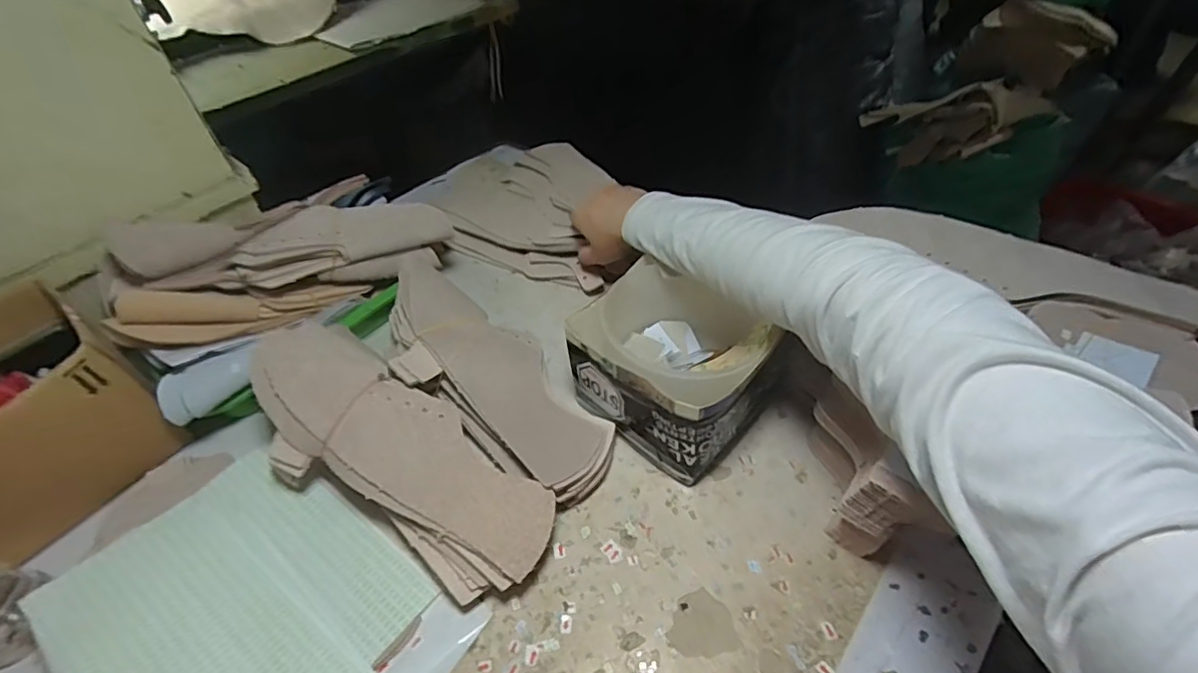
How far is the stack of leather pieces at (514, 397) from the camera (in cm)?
45.9
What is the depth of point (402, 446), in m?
0.39
